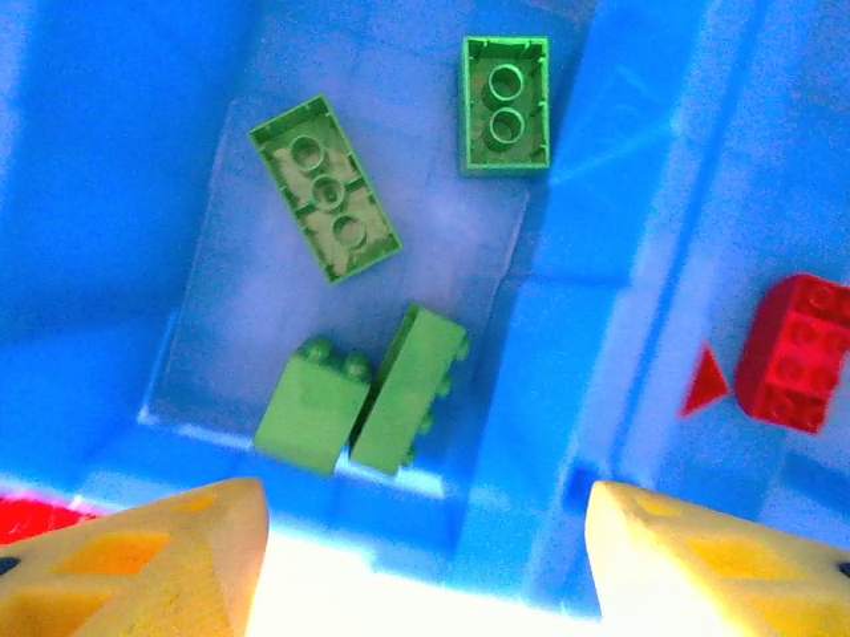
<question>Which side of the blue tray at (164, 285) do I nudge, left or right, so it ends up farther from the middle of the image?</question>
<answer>right</answer>
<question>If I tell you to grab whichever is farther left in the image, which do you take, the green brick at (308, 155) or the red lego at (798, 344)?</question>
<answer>the green brick</answer>
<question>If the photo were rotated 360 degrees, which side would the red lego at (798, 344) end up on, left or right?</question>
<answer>right</answer>
